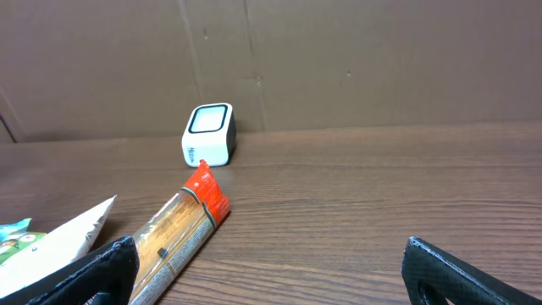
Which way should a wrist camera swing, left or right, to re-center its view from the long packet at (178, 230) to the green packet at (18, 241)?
left
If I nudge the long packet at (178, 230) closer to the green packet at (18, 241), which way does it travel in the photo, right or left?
left
